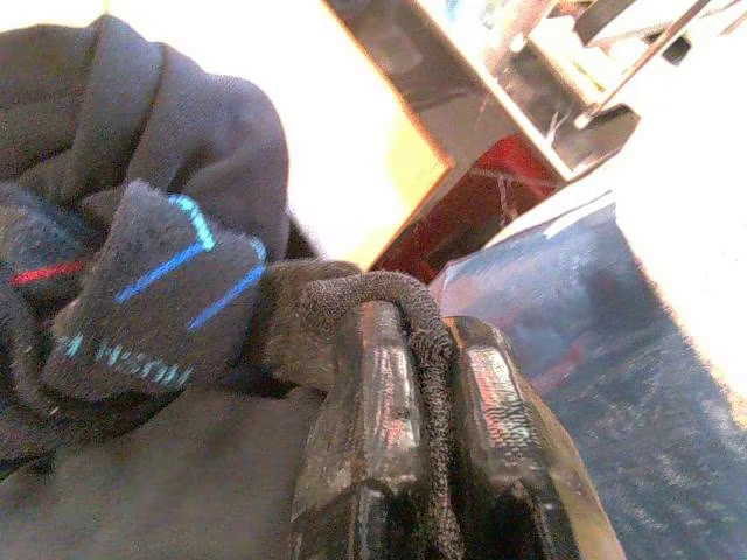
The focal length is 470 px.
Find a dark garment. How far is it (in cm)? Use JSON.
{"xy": [175, 292], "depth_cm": 11.3}
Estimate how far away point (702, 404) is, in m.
0.288
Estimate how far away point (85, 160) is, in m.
0.125
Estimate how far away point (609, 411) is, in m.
0.334
